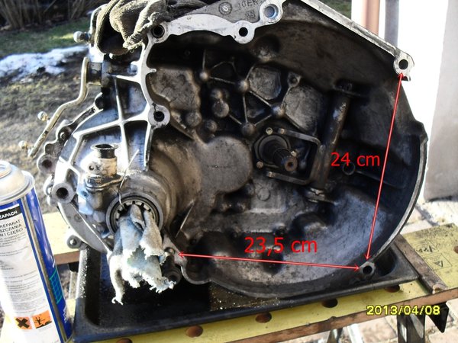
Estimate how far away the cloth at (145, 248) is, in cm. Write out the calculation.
Opposite edges: (134, 204), (158, 293)
Actual size ≈ 9.9 cm
Apparent size = √((158 − 134)² + (293 − 204)²) = 92 px
Focal length ≈ 500 px
Distance = focal length × actual size / apparent size = 500 × 9.9 / 92 = 53.8 cm
